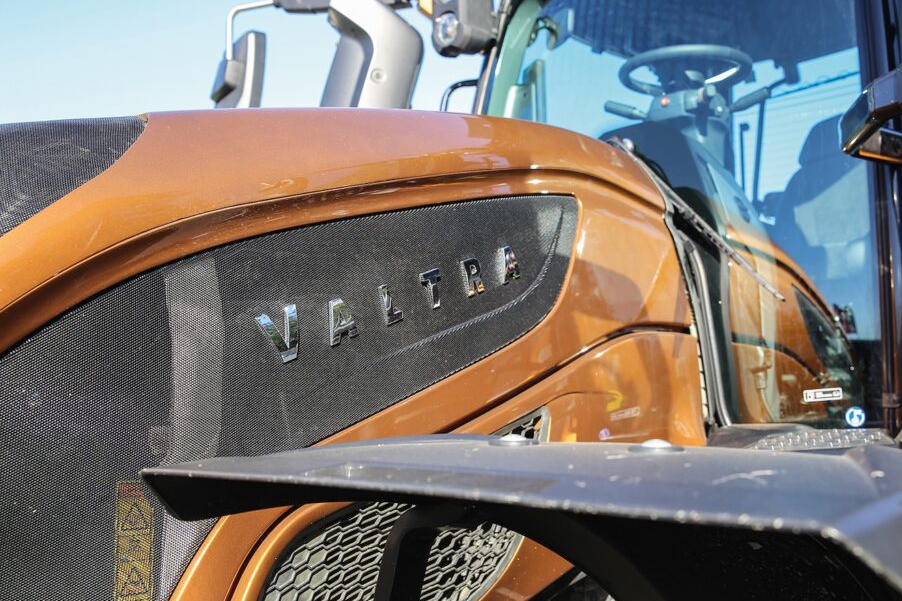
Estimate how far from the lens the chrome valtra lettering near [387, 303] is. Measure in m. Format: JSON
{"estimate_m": 2.860}
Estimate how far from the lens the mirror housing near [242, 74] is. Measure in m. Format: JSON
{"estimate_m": 4.345}
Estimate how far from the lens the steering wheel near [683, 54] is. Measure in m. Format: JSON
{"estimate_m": 3.914}
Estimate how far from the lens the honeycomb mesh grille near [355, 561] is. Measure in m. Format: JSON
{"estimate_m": 2.830}
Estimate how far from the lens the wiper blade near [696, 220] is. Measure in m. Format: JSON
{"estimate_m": 3.611}
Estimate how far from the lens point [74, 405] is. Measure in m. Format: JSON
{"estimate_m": 2.514}
